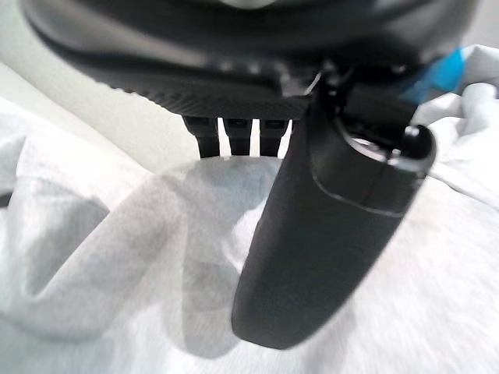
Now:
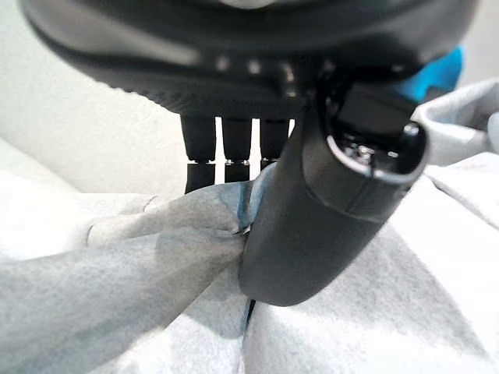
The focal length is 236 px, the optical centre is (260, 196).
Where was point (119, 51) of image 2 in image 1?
on the gripper
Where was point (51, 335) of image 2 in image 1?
[147, 238]
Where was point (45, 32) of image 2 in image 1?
on the gripper
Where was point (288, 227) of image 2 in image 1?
on the gripper
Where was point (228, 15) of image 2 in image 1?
on the gripper
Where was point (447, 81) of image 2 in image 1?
on the gripper
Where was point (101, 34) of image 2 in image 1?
on the gripper
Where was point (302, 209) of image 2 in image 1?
on the gripper
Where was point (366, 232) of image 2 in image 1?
on the gripper
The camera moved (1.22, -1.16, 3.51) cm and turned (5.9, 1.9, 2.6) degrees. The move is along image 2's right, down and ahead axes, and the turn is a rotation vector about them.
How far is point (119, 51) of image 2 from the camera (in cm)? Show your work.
Same point in image 1: it moves with the camera, so can't triangulate
Depth ≈ 5.0 cm
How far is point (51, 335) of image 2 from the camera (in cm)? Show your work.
Same point in image 1: (147, 238)
Lens distortion: small
Without the rotation = (147, 238) rotated by (-5.9, -1.9, -2.6) degrees = (137, 270)
Disparity in x = 137 − 51 = 86 px
Pixels from centre = 137 − 260 = -123 px
Depth = (focal length × move right − pixels from centre × move ahead) / disparity = (236 × 1.22 − (-123) × 3.51) / 86 = (287.92 − (-431.73)) / 86 = 719.65 / 86 = 8.4 cm
